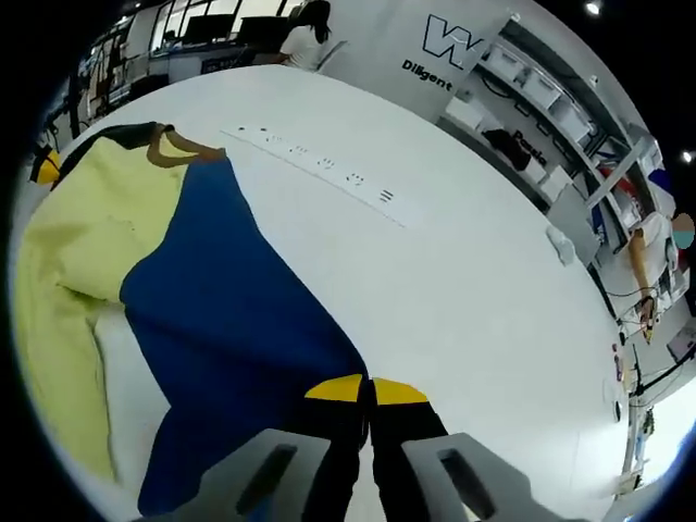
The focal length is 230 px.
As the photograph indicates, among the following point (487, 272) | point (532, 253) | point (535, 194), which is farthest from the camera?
point (535, 194)

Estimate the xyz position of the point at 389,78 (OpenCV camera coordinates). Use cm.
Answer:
(29.0, -189.9, 164.1)

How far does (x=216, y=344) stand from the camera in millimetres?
108

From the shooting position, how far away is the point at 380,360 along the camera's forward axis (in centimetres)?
15.2

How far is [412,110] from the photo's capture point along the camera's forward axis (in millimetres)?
1810

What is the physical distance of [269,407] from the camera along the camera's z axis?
0.10m

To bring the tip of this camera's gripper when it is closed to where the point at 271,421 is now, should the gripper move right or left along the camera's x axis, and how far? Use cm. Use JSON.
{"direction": "left", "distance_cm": 5.9}

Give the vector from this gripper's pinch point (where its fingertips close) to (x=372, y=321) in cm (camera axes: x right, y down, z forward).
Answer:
(-0.2, -1.9, 3.8)

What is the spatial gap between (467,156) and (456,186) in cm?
28.6

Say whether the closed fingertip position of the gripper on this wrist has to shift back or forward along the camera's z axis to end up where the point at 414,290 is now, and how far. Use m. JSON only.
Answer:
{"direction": "forward", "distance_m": 0.070}

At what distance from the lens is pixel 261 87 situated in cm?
36.8

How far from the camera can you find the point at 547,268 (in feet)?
1.25

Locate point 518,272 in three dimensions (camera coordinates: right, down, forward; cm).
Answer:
(24.8, 0.0, 29.9)

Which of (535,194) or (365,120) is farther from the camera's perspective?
(535,194)

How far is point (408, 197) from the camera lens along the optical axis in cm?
27.7

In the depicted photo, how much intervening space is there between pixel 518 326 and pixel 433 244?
15.2cm

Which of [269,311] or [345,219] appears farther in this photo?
[345,219]

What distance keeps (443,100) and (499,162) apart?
2.635ft

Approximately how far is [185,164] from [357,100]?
1.647ft

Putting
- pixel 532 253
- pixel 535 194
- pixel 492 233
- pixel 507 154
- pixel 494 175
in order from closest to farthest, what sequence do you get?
pixel 492 233 → pixel 532 253 → pixel 494 175 → pixel 507 154 → pixel 535 194

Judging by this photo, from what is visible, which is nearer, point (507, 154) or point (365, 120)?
point (365, 120)

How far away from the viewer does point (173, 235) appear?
0.427 ft

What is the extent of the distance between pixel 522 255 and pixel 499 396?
0.28 meters

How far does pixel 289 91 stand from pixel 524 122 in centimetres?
229.5

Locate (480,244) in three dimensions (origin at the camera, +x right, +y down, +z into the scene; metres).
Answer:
(0.168, -0.040, 0.290)

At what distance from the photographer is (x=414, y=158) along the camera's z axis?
1.198ft

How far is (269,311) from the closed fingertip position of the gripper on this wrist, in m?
0.07
